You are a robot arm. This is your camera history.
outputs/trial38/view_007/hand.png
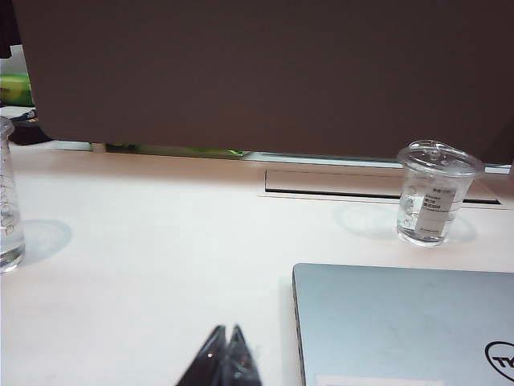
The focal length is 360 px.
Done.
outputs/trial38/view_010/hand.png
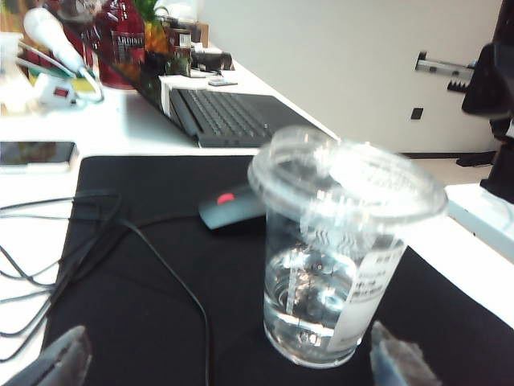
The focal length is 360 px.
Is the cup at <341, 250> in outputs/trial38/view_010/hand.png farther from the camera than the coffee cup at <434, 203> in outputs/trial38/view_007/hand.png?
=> no
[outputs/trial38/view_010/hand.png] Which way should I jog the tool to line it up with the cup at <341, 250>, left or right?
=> right
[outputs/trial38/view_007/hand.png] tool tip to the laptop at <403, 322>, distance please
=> 25.8 centimetres
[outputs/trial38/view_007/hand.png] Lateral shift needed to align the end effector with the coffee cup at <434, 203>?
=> right: 20.3 centimetres
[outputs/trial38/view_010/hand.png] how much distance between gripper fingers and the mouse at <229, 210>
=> 21.9 centimetres
